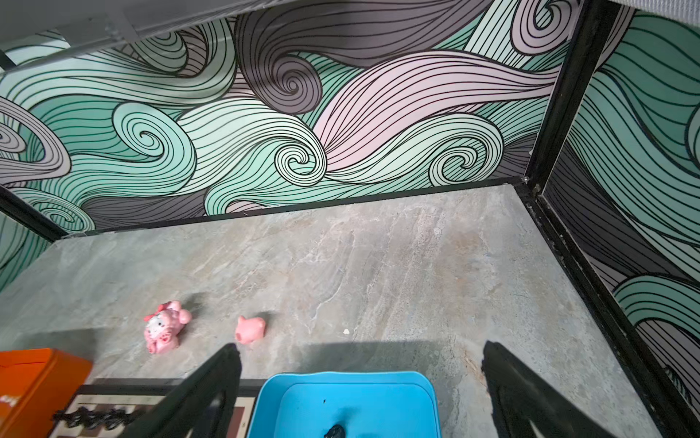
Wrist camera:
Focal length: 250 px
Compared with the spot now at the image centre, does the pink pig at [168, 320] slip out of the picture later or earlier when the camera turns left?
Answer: Later.
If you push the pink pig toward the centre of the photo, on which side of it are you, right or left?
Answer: Left.
